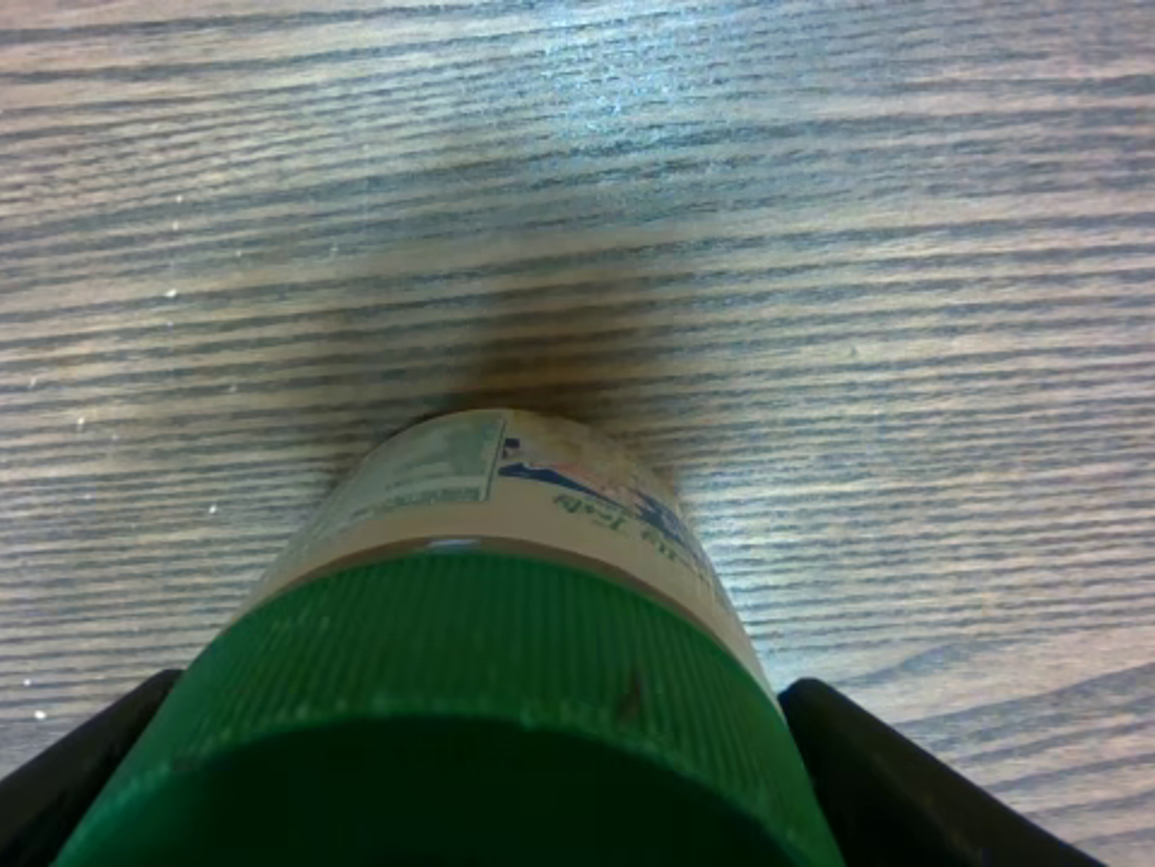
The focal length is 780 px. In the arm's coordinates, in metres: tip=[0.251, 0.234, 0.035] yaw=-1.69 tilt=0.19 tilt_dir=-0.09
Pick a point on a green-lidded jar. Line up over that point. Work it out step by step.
Green-lidded jar: at (475, 697)
Spot straight below the gripper: (514, 571)
Error right in the image ≈ -0.002 m
Error up in the image ≈ 0.026 m (measured in the arm's xy plane; from this camera angle, the point appears below the landing spot)
Image right, in the arm's axes = (cos(yaw), sin(yaw)) = (cos(-1.69), sin(-1.69)) = (-0.119, -0.993)
Image up, in the arm's axes = (-sin(yaw), cos(yaw)) = (0.993, -0.119)
Move = error right × image right + error up × image up = -0.002 × (-0.119, -0.993) + 0.026 × (0.993, -0.119) = (0.026, -0.001) m
New position = tip + move = (0.251, 0.234) + (0.026, -0.001) = (0.277, 0.233) m
Length of the move = √(0.026² + (-0.001)²) = 0.026 m
Lined up already (within 0.02 m)? 0.026 ≥ 0.02, so no
